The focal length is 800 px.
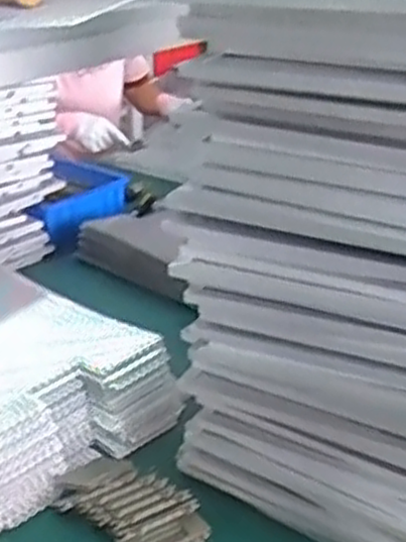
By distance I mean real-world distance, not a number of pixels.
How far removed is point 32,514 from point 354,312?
1.271 ft

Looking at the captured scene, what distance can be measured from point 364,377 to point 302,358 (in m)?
0.050

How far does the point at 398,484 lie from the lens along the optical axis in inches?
26.71

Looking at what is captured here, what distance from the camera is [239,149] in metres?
0.583

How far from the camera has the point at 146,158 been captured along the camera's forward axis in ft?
5.867

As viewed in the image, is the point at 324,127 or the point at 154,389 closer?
the point at 324,127

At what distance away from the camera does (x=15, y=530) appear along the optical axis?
0.756m

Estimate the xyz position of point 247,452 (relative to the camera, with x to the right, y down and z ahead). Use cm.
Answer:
(4.2, 17.2, 75.7)

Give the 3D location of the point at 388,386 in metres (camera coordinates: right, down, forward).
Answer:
(0.141, 0.087, 0.608)

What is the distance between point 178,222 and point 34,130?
63.9 cm

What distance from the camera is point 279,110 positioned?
22.01 inches

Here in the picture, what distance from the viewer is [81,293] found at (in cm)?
127.9

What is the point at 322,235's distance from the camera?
0.579 metres

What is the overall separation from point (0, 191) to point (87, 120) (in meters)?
0.515

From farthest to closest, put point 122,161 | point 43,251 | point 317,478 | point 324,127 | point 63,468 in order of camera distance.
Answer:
point 122,161 > point 43,251 > point 63,468 > point 317,478 > point 324,127

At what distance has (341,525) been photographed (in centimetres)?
71.3

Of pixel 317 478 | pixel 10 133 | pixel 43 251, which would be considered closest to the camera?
pixel 317 478

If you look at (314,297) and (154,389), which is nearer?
(314,297)

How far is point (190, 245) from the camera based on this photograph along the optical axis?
2.065 feet

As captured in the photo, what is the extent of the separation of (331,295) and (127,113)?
1566 mm

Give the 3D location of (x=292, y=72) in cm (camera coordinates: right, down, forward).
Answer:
(6.1, -13.6, 54.7)

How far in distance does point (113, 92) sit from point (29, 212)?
779 millimetres

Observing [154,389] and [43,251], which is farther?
[43,251]
